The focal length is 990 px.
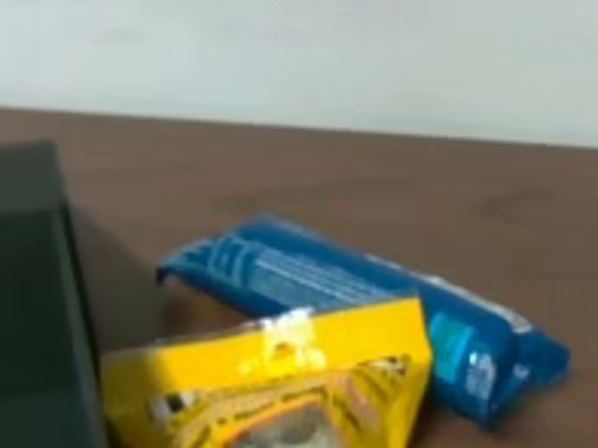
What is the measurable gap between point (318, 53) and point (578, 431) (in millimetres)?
323

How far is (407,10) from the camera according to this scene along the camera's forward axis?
0.59 metres

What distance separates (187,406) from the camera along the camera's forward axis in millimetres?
333

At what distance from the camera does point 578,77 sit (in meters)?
0.59

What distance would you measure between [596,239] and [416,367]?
0.617ft

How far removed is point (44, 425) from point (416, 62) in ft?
1.05

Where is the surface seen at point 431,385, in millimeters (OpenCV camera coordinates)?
(49, 60, 365)

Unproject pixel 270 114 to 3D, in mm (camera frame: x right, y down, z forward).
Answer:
(-14, -66, 642)

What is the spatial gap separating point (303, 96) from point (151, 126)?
0.09m

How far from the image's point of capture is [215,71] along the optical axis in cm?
63.9

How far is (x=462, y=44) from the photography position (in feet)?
1.95

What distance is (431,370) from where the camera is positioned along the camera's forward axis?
1.186ft

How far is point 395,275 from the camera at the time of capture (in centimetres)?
39.1

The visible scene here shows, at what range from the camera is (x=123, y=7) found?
633 millimetres

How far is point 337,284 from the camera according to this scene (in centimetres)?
39.5

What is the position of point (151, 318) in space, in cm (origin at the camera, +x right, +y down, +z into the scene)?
(-6.1, 4.2, 45.2)
